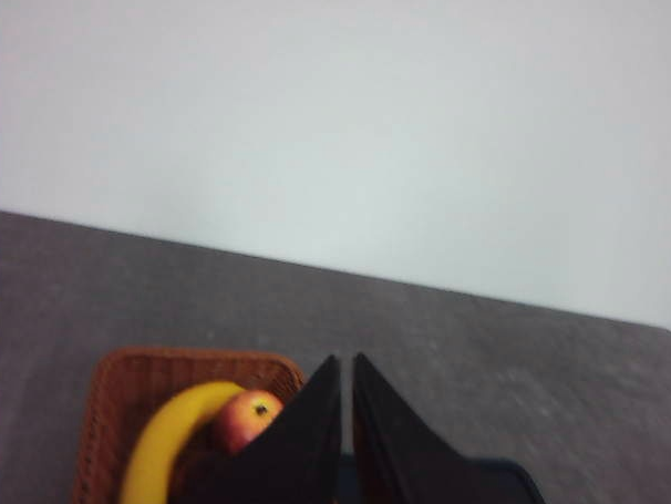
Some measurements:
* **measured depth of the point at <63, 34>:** 612 mm.
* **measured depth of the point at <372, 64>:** 700 mm.
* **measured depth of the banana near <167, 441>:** 431 mm.
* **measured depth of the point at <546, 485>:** 603 mm.
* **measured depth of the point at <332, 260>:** 867 mm.
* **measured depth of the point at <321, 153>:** 755 mm.
